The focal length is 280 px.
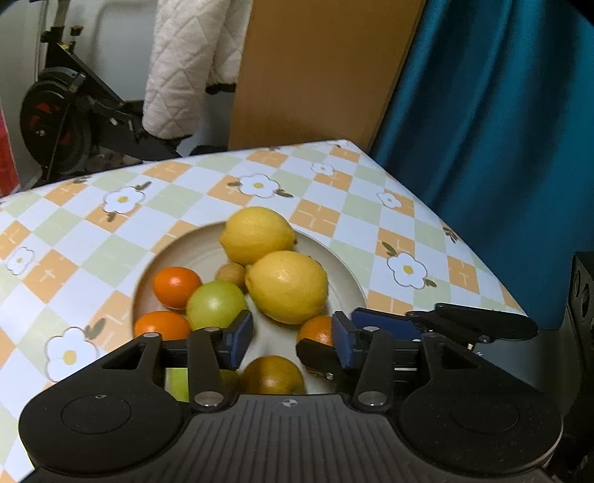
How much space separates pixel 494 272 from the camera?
40.9 centimetres

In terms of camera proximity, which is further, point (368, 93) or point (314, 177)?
point (368, 93)

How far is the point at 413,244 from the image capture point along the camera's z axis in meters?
0.348

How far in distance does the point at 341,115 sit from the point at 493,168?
1.059ft

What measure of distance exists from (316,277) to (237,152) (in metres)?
0.301

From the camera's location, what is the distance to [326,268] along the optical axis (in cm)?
26.6

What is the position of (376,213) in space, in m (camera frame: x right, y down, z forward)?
(0.121, -0.053, 0.377)

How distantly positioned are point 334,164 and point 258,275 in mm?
318

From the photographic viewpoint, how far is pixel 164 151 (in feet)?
2.903

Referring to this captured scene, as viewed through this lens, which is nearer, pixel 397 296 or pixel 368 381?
pixel 368 381

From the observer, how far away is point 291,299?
19.2 centimetres

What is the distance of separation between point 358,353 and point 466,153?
19.94 inches

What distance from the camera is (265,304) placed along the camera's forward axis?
0.644 feet

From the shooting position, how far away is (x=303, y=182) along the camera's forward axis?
391 mm

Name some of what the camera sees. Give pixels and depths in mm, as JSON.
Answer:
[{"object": "green fruit", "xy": [215, 303], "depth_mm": 179}, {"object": "cream plate", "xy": [342, 268], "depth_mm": 258}, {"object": "dark orange fruit", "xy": [273, 375], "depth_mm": 158}, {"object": "teal curtain", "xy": [501, 130], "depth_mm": 343}, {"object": "small brown fruit", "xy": [232, 273], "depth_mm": 222}]

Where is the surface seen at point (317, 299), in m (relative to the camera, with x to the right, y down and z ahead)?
(0.020, 0.035, 0.198)

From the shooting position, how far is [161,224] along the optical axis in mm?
280

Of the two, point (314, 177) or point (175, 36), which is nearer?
point (314, 177)
